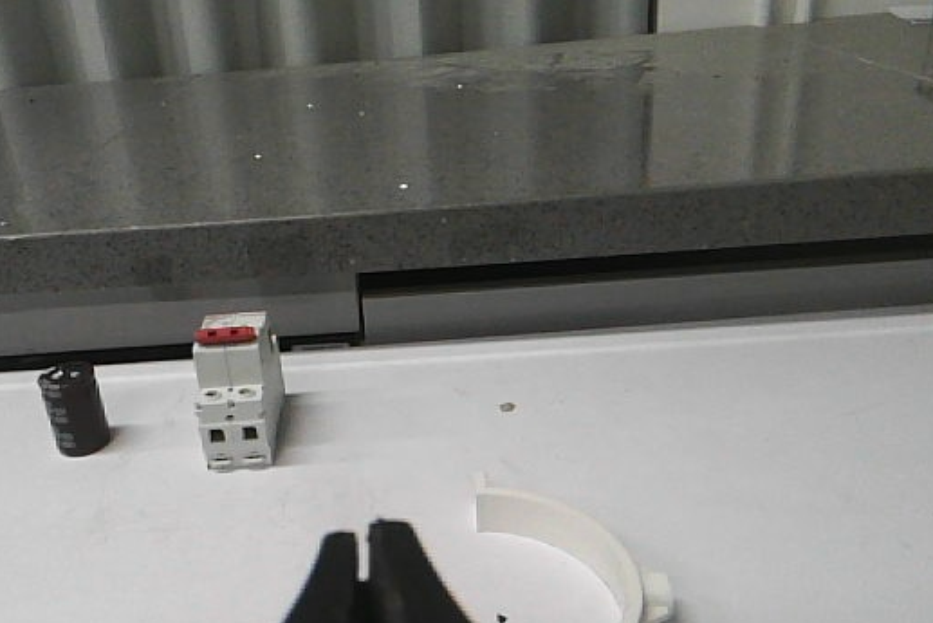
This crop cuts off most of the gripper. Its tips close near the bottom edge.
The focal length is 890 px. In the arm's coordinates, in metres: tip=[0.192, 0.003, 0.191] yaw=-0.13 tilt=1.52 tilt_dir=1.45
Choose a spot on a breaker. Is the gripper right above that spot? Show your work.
Breaker: at (233, 351)
Where the gripper would land: below the picture
Error right in the picture ≈ -0.080 m
Error up in the picture ≈ 0.330 m
Picture right, in the arm's axes = (cos(yaw), sin(yaw)) = (cos(-0.13), sin(-0.13)) = (0.992, -0.130)
Picture up, in the arm's axes = (-sin(yaw), cos(yaw)) = (0.130, 0.992)
Move = error right × picture right + error up × picture up = -0.080 × (0.992, -0.130) + 0.330 × (0.130, 0.992) = (-0.036, 0.338) m
New position = tip + move = (0.192, 0.003) + (-0.036, 0.338) = (0.156, 0.341) m
Length of the move = √((-0.036)² + 0.338²) = 0.340 m
Lined up (within 0.02 m)? 0.340 ≥ 0.02, so no
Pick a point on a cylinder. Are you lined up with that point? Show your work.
Cylinder: at (69, 390)
Where the gripper would land: below the picture
Error right in the picture ≈ -0.175 m
Error up in the picture ≈ 0.343 m
Picture right, in the arm's axes = (cos(yaw), sin(yaw)) = (cos(-0.13), sin(-0.13)) = (0.992, -0.130)
Picture up, in the arm's axes = (-sin(yaw), cos(yaw)) = (0.130, 0.992)
Move = error right × picture right + error up × picture up = -0.175 × (0.992, -0.130) + 0.343 × (0.130, 0.992) = (-0.129, 0.363) m
New position = tip + move = (0.192, 0.003) + (-0.129, 0.363) = (0.063, 0.366) m
Length of the move = √((-0.129)² + 0.363²) = 0.385 m
Lined up (within 0.02 m)? 0.385 ≥ 0.02, so no
